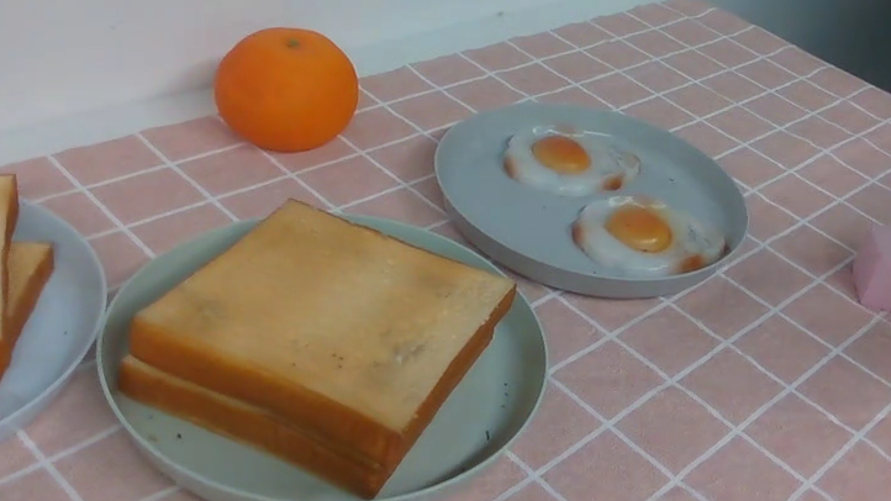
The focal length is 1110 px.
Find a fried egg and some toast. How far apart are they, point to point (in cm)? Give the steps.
Fried egg: at (633, 233), depth ≈ 61.9 cm
Toast: at (327, 322), depth ≈ 45.3 cm
Difference across the image ≈ 12.9 cm
Depth difference = 61.9 - 45.3 = 16.6 cm
Straight-line distance = √(difference across the image² + depth difference²) = √(12.9² + 16.6²) = 21.0 cm
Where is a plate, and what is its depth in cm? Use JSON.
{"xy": [217, 468], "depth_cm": 42.2}
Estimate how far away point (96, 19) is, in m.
0.597
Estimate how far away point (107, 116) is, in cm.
62.3
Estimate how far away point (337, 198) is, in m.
0.612
